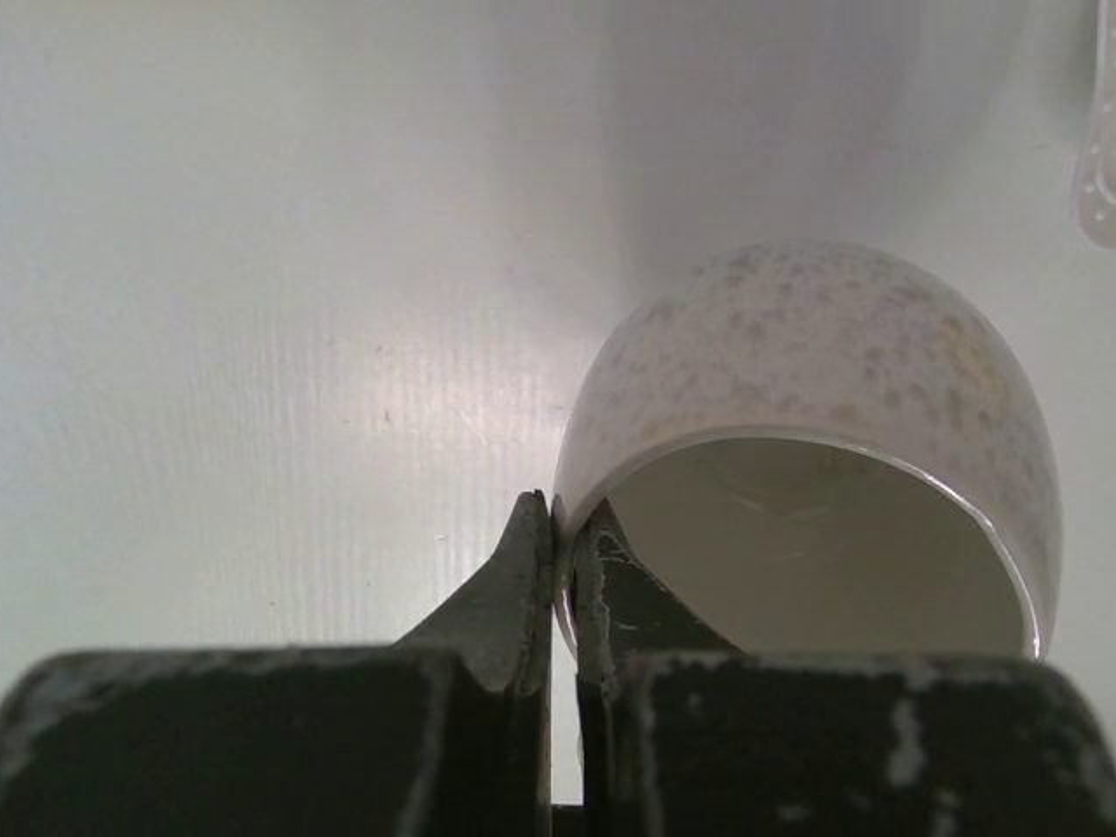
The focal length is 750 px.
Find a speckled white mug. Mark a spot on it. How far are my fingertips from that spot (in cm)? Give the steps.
Where the fingertips would meet: pixel (569, 511), depth: about 14.9 cm
Speckled white mug: pixel (884, 548), depth: about 16.0 cm
Ahead = object depth - fingertip depth = 16.0 - 14.9 = 1.1 cm
Right of the fingertips: about 6.7 cm
Down from the fingertips: about 0.9 cm
Total distance = sqrt(ahead^2 + right^2 + down^2) = sqrt(1.1^2 + 6.7^2 + 0.9^2) = 6.8 cm
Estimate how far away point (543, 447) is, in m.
0.242
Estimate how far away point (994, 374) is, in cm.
12.2
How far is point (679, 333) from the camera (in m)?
0.121
